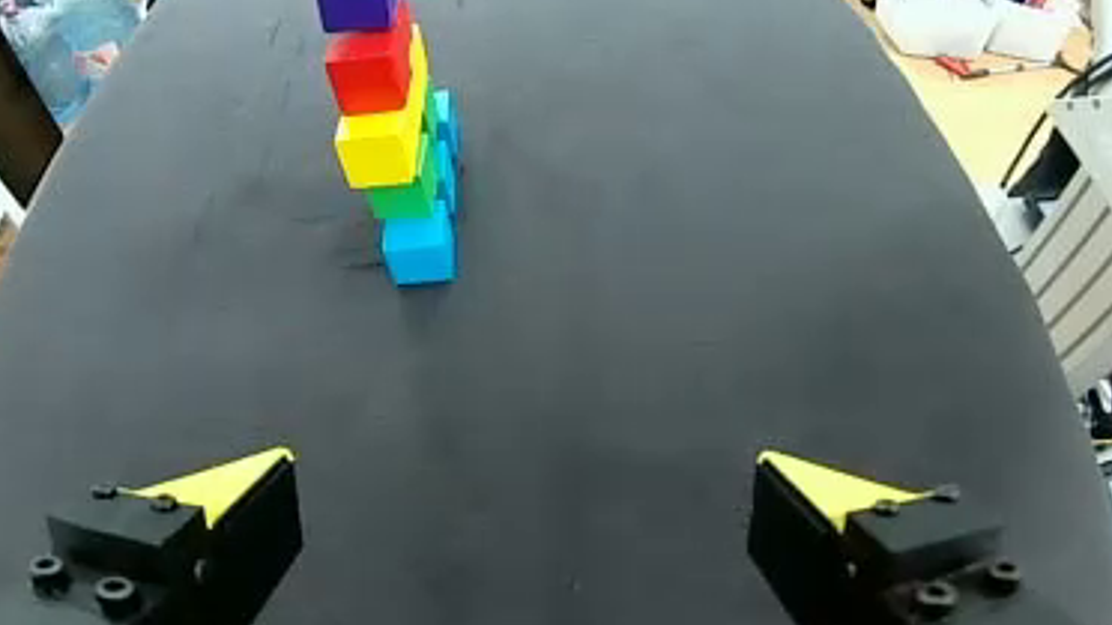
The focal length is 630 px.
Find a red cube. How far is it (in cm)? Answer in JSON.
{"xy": [369, 67], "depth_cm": 25.4}
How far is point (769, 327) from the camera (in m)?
0.292
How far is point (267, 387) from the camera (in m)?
0.287
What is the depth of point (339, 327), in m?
0.308
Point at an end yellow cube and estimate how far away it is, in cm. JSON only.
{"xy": [378, 145], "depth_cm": 26.6}
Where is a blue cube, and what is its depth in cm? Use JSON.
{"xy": [417, 246], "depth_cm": 30.1}
